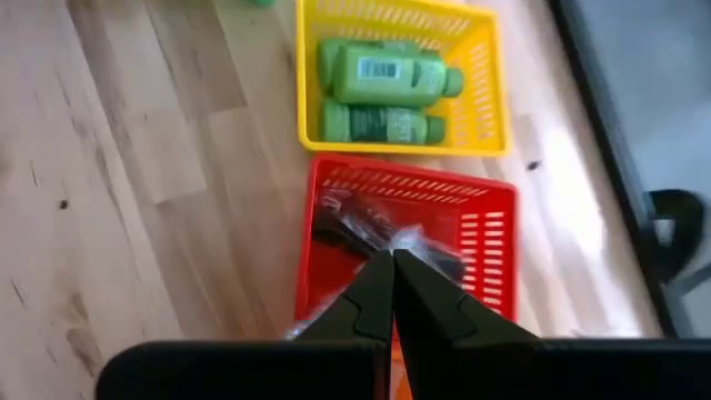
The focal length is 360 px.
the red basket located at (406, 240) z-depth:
27.3 centimeters
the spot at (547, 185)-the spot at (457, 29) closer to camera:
The spot at (457, 29)
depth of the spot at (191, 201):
24.0 centimeters
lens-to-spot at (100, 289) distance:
21.8 centimeters
